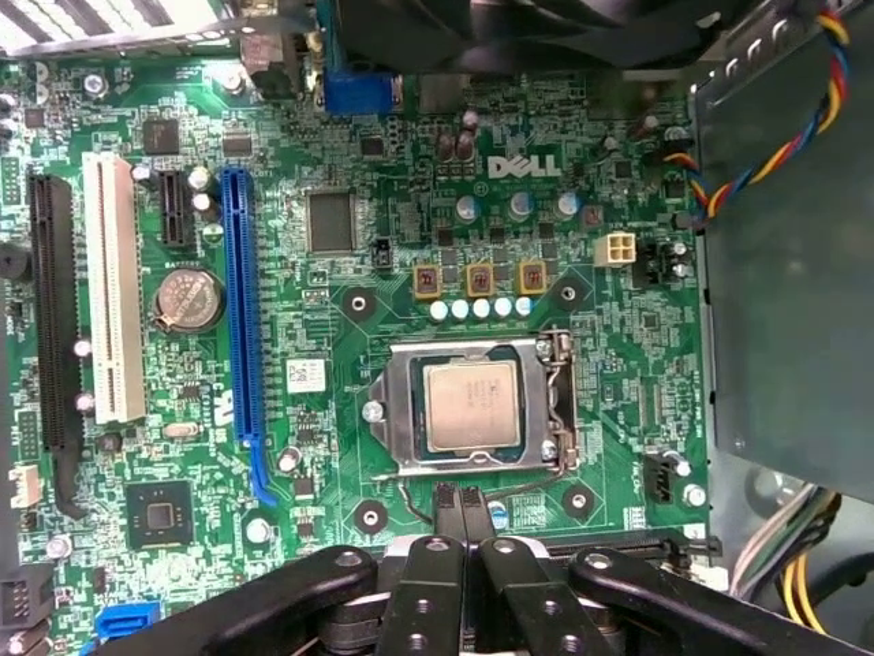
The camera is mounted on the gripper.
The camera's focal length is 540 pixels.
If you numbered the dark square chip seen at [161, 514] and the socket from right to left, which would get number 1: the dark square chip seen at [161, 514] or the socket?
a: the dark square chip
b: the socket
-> b
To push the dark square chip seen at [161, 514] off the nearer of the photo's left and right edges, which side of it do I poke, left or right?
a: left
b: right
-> b
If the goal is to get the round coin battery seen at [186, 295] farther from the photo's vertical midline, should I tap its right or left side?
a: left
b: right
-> b
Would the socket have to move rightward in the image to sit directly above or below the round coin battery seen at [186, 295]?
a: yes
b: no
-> b
